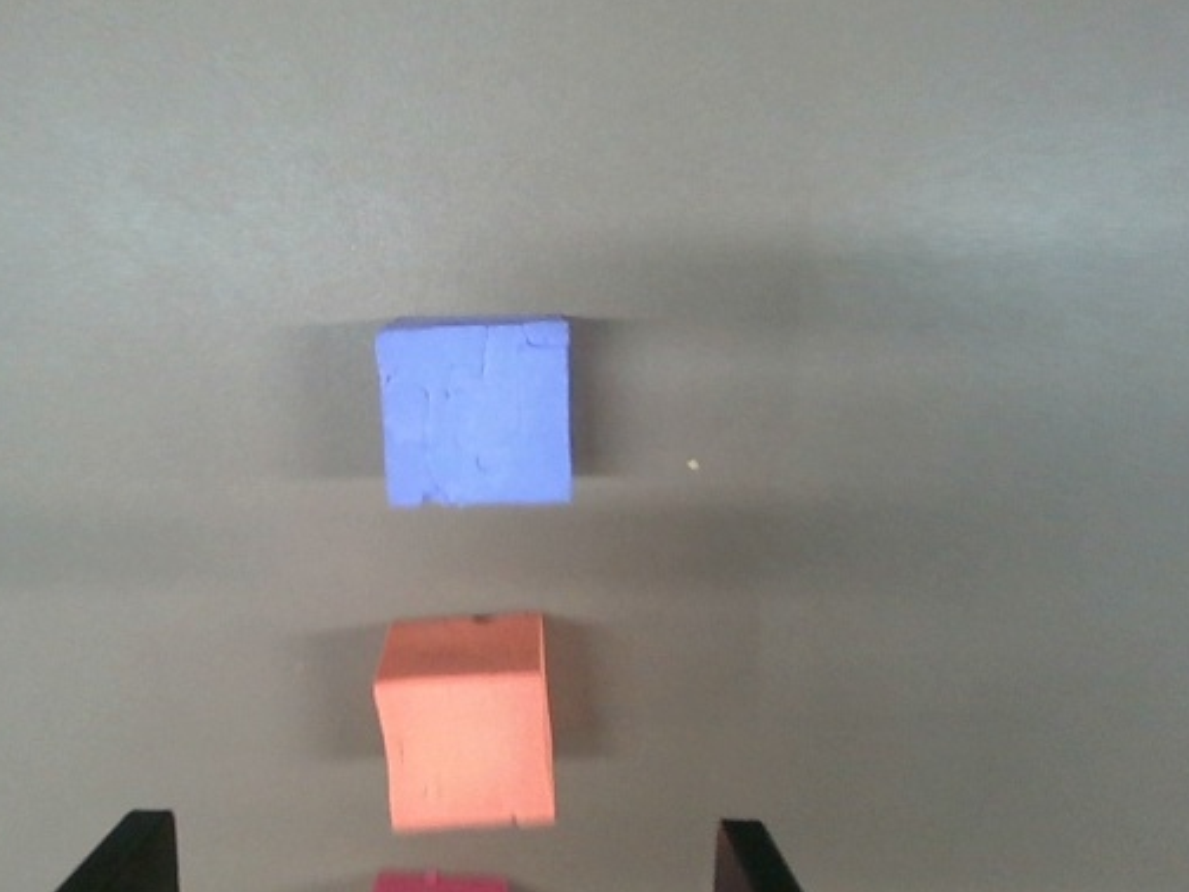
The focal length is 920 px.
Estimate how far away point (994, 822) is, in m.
0.398
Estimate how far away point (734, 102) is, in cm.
31.9
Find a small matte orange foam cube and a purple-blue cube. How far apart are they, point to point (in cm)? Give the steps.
Small matte orange foam cube: pixel (463, 702), depth: about 32.0 cm
Purple-blue cube: pixel (475, 390), depth: about 29.4 cm
Gap in the image plane: about 10.5 cm
Depth gap = 32.0 - 29.4 = 2.6 cm
Total distance = sqrt(gap in the image plane^2 + depth gap^2) = sqrt(10.5^2 + 2.6^2) = 10.8 cm
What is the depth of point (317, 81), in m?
0.321
